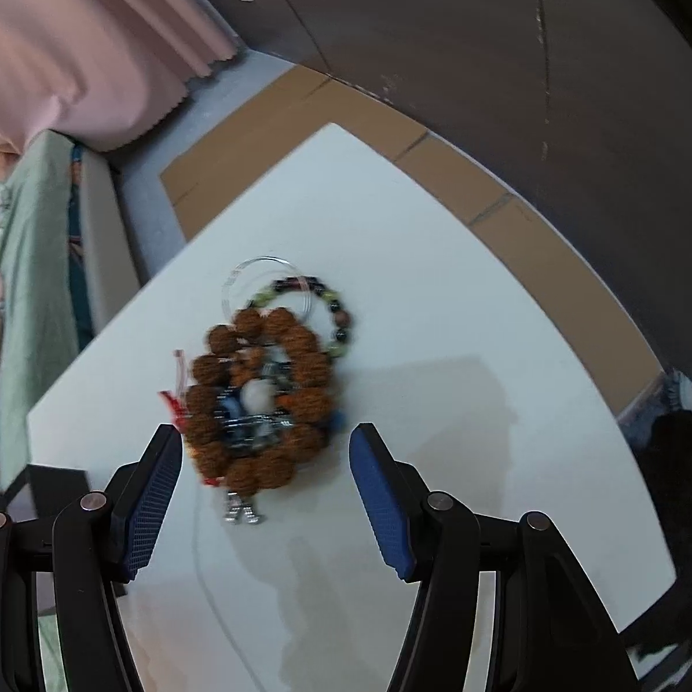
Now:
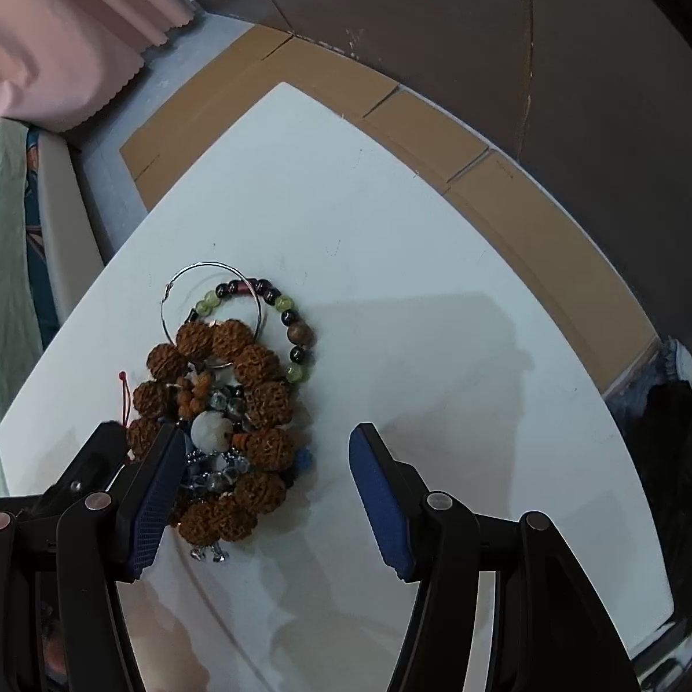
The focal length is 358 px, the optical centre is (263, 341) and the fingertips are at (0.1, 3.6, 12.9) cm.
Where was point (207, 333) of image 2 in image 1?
[258, 318]
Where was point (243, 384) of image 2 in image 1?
[291, 355]
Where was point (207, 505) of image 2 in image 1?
[250, 458]
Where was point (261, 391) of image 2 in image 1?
[305, 358]
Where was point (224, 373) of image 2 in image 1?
[274, 348]
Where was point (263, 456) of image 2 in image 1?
[307, 407]
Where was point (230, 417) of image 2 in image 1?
[279, 383]
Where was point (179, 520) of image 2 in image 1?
[223, 472]
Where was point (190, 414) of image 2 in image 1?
[241, 382]
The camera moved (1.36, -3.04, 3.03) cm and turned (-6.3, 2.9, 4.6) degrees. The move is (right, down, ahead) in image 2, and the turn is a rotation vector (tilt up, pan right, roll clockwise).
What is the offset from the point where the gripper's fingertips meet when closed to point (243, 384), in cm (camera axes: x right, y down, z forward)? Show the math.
Same point in image 1: (291, 355)
Lens distortion: small
Corrected for the turn = (291, 355) rotated by (6.3, -2.9, -4.6) degrees = (272, 314)
Parallax in y = 314 - 384 = -70 px
Pixels from centre = 314 - 341 = -27 px
Depth = (focal length × move down - pixels from centre × move ahead) / parallax = (358 × (-3.04) - (-27) × 3.03) / (-70) = (-1088.32 - (-81.81)) / (-70) = -1006.51 / (-70) = 14.4 cm
Right of the camera = (x - centre x) × depth / focal length = (243 - 263) × 14.4 / 358 = -0.8 cm
Down from the camera = (y - centre y) × depth / focal length = (384 - 341) × 14.4 / 358 = 1.7 cm
From the fingertips = (right, down, depth) - fingertips = (-0.8, 1.7, 14.4) - (0.1, 3.6, 12.9) = (-0.9, -1.9, 1.5) cm
Between the fingers? no
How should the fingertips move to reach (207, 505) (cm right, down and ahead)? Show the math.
Same point in image 1: (250, 458)
Lens distortion: too large to triangulate
Estimated depth ≈ 13.5 cm
Right of the camera ≈ -2.3 cm
Down from the camera ≈ 6.7 cm
From the fingertips = (right, down, depth) - fingertips = (-2.3, 6.7, 13.5) - (0.1, 3.6, 12.9) = (-2.4, 3.1, 0.6) cm
Between the fingers? no
